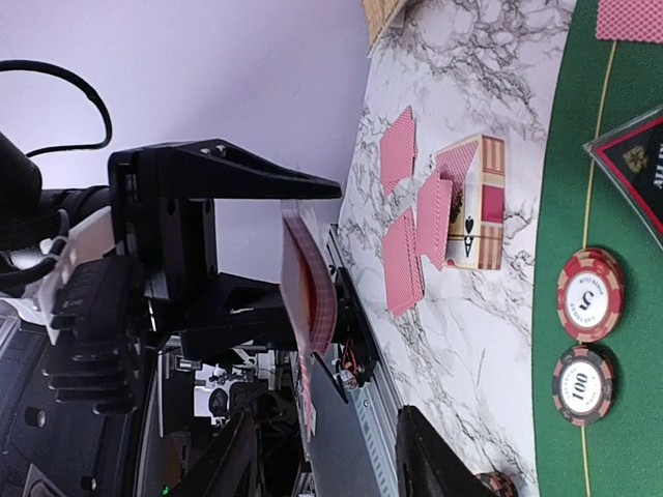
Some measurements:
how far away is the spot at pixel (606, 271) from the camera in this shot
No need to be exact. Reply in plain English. The camera is 13 centimeters from the spot at pixel (606, 271).
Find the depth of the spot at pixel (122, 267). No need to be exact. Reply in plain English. Somewhere near 11 centimeters.
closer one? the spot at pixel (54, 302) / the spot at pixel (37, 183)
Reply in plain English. The spot at pixel (54, 302) is nearer.
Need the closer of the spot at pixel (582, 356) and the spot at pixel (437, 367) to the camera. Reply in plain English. The spot at pixel (582, 356) is closest.
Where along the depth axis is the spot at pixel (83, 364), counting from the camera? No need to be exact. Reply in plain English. Maybe 7 centimeters.
